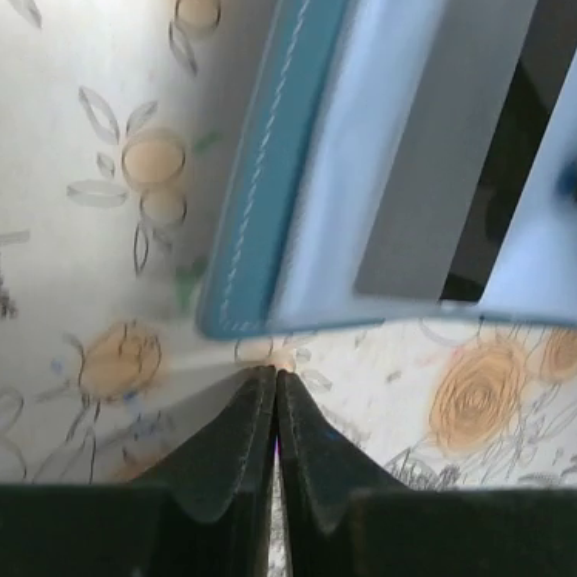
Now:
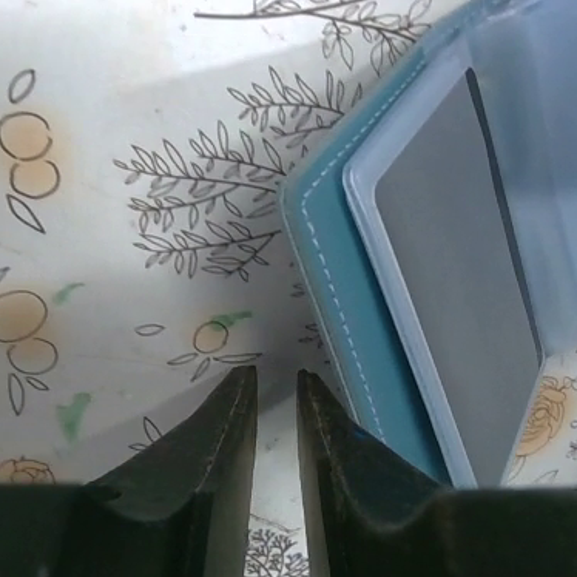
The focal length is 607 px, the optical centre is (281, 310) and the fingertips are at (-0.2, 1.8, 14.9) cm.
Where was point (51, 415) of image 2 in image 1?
[170, 278]
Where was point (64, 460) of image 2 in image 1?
[172, 331]
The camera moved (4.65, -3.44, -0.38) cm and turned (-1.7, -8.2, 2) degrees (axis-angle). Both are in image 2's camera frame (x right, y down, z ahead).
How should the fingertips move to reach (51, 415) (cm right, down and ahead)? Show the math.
In image 1: (170, 278)
Lens distortion: small
With the camera's turn undone = (170, 278) rotated by (1.7, 8.2, -2) degrees = (257, 263)
Disparity in x = 257 − 51 = 206 px
Pixels from centre = 257 − 281 = -24 px
Depth = (focal length × move right − pixels from centre × move ahead) ÷ disparity = (607 × 4.65 − (-24) × (-0.38)) ÷ 206 = (2822.55 − 9.12) ÷ 206 = 2813.43 ÷ 206 = 13.7 cm
Right of the camera = (x − centre x) × depth ÷ focal length = (51 − 281) × 13.7 ÷ 607 = -5.2 cm
Down from the camera = (y − centre y) × depth ÷ focal length = (415 − 310) × 13.7 ÷ 607 = 2.4 cm
From the fingertips = (right, down, depth) − fingertips = (-5.2, 2.4, 13.7) − (-0.2, 1.8, 14.9) = (-5.0, 0.6, -1.2) cm
Between the fingers? no
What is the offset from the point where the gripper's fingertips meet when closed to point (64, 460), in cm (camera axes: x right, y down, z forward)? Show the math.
In image 1: (172, 331)
Lens distortion: small
With the camera's turn undone = (172, 331) rotated by (1.7, 8.2, -2) degrees = (261, 315)
Disparity in x = 261 − 64 = 197 px
Pixels from centre = 261 − 281 = -20 px
Depth = (focal length × move right − pixels from centre × move ahead) ÷ disparity = (607 × 4.65 − (-20) × (-0.38)) ÷ 197 = (2822.55 − 7.6) ÷ 197 = 2814.95 ÷ 197 = 14.3 cm
Right of the camera = (x − centre x) × depth ÷ focal length = (64 − 281) × 14.3 ÷ 607 = -5.1 cm
Down from the camera = (y − centre y) × depth ÷ focal length = (460 − 310) × 14.3 ÷ 607 = 3.5 cm
From the fingertips = (right, down, depth) − fingertips = (-5.1, 3.5, 14.3) − (-0.2, 1.8, 14.9) = (-4.9, 1.7, -0.6) cm
Between the fingers? maybe
